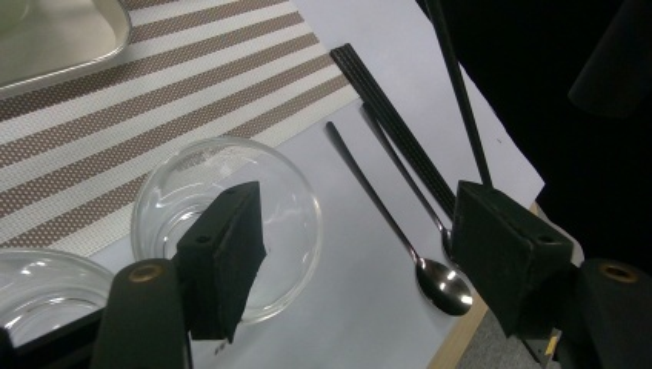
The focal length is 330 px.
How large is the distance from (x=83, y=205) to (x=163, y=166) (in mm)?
89

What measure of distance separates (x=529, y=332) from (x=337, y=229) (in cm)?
17.9

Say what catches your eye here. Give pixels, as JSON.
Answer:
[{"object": "glass cup", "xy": [294, 202]}]

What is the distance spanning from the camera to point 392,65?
0.337 meters

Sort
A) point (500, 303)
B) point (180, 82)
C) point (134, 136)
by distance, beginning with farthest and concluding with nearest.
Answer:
1. point (180, 82)
2. point (134, 136)
3. point (500, 303)

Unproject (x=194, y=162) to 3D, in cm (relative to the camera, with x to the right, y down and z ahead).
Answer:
(-5.6, -1.0, 14.1)

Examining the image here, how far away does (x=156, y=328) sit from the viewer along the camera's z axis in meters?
0.053

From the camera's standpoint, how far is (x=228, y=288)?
7.4cm

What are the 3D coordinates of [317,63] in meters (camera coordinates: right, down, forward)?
(-0.008, -0.105, 0.289)

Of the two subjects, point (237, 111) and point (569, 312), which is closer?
point (569, 312)

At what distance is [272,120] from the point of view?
25.0 centimetres

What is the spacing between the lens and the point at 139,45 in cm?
21.8

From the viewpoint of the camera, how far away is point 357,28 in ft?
1.076

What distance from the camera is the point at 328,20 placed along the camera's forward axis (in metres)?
0.311

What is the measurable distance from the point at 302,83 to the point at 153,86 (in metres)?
0.111

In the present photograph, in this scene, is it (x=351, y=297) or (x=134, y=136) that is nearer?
(x=134, y=136)

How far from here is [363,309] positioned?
0.238m

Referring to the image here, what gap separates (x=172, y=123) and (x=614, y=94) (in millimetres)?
228
